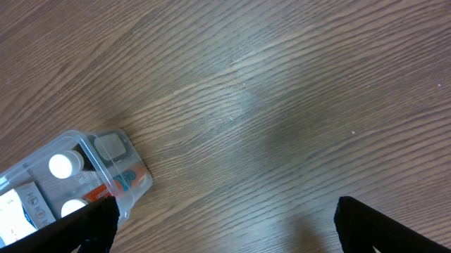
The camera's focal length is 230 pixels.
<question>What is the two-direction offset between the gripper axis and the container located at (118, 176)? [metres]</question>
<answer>0.140 m left, 0.114 m down.</answer>
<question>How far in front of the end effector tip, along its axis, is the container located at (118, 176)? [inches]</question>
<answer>Roughly 6.7 in.</answer>
